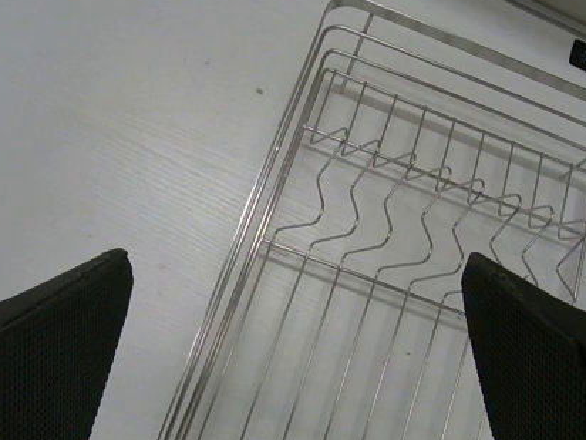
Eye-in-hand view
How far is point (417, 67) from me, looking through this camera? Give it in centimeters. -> ~54.1 cm
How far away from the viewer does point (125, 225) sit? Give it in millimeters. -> ~476 mm
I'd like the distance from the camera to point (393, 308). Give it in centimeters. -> ~48.3 cm
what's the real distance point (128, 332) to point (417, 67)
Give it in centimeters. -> ~36.1 cm
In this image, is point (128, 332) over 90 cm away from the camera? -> No
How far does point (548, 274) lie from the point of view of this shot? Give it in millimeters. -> ~506 mm
